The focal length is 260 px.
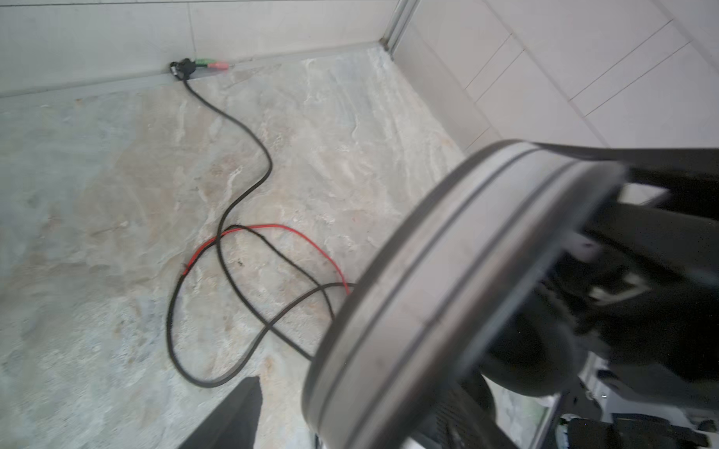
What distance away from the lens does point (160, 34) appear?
1.195 feet

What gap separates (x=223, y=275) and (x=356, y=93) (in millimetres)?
411

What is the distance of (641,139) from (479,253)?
60.1cm

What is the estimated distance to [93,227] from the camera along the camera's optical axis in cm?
26.9

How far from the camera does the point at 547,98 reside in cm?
52.8

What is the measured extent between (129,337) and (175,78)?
0.343 m

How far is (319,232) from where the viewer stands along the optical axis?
1.244 feet

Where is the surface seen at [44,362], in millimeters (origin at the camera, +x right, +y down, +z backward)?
(-282, 115, -213)

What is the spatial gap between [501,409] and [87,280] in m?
0.545

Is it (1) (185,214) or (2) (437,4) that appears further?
(2) (437,4)

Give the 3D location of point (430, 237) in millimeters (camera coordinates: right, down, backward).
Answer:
(20, 4, -76)

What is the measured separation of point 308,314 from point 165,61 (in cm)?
40.9

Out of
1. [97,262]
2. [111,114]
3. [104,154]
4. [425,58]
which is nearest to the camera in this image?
[97,262]

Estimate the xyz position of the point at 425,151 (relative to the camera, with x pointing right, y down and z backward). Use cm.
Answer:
(13.5, -13.9, -55.7)

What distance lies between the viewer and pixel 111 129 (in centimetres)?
31.8

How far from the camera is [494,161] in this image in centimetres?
8.5

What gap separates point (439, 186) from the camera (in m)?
0.085

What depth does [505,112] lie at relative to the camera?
1.917 feet

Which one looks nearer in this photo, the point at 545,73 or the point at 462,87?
the point at 545,73

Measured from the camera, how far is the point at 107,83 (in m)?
0.341

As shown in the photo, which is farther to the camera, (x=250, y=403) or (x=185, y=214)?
(x=185, y=214)

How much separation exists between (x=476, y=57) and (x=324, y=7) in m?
0.326

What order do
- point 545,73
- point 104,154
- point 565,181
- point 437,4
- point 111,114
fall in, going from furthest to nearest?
1. point 437,4
2. point 545,73
3. point 111,114
4. point 104,154
5. point 565,181
